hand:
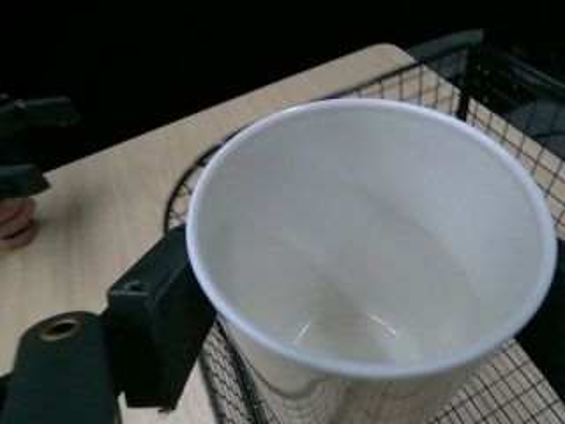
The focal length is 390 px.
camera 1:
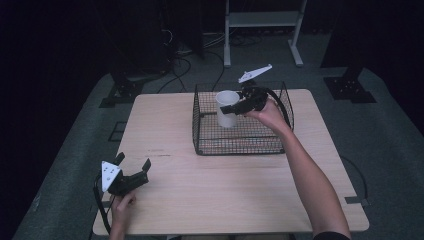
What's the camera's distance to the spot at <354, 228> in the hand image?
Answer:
109 mm
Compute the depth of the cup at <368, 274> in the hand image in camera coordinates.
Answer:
122 mm
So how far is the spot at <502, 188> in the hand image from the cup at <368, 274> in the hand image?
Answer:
59 mm
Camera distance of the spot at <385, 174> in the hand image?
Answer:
93 mm
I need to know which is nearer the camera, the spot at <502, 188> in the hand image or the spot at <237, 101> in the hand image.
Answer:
The spot at <502, 188> in the hand image
